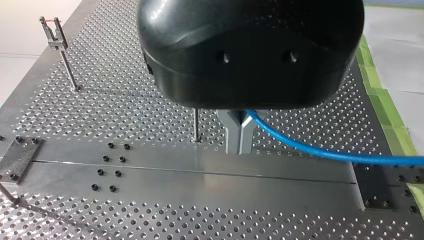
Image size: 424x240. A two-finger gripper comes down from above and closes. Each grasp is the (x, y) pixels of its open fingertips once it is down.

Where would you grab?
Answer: [[43, 39], [62, 26]]

